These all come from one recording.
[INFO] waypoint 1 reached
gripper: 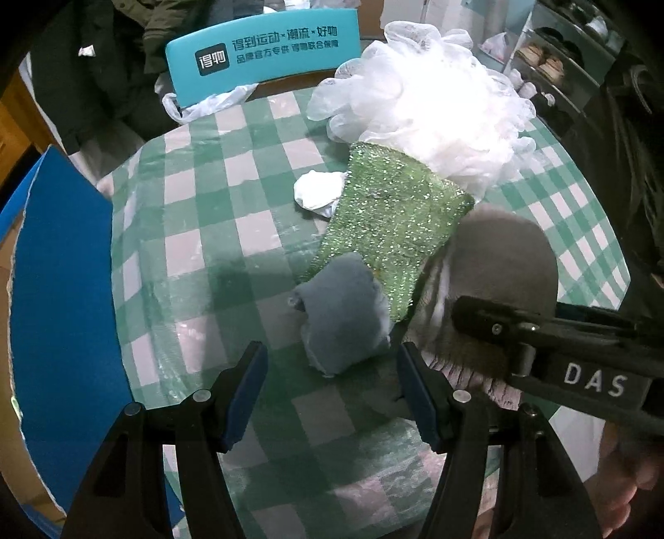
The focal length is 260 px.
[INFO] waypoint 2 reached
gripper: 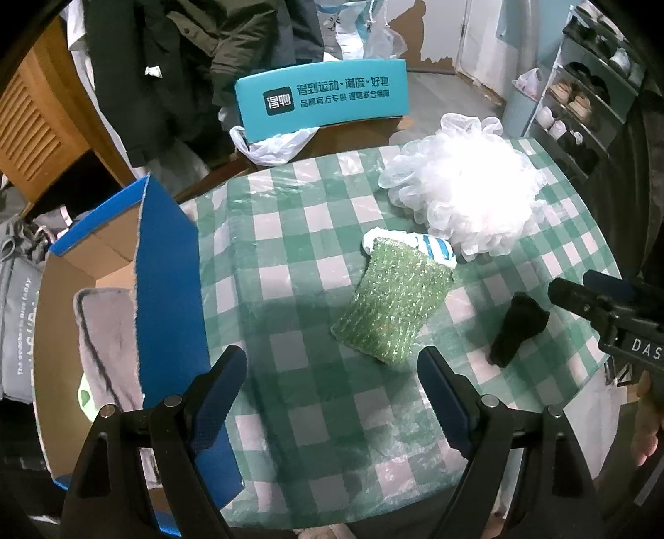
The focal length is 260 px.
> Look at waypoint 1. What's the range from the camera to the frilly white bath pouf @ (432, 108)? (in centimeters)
11.7cm
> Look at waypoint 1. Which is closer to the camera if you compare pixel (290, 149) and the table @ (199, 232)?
the table @ (199, 232)
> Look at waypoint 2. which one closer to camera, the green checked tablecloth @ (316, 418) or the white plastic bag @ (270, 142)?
the green checked tablecloth
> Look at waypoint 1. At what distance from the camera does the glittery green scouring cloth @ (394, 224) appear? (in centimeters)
14.9cm
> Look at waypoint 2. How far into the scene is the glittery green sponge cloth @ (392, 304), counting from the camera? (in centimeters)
22.1cm
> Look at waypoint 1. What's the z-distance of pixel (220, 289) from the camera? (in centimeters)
16.4cm
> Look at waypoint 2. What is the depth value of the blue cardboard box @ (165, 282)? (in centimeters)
18.4cm
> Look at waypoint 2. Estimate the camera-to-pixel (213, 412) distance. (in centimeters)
7.4cm
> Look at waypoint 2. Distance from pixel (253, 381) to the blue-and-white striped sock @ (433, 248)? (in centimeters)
20.3cm
